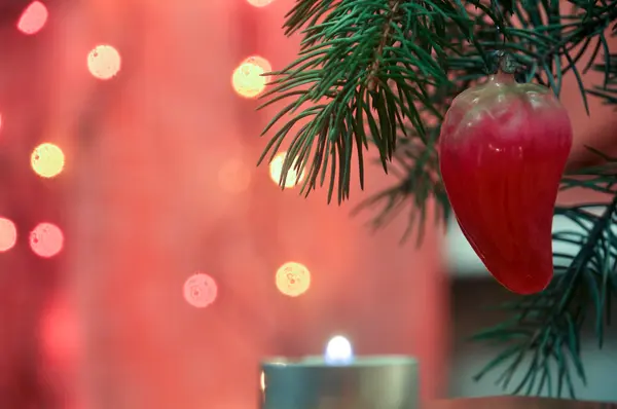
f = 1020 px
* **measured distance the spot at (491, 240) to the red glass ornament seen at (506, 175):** 2.2 cm
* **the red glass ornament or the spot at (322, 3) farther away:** The spot at (322, 3)
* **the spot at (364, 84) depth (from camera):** 34.4 cm
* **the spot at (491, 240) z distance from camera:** 32.5 cm
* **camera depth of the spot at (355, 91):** 34.4 cm
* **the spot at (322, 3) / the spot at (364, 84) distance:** 4.3 cm
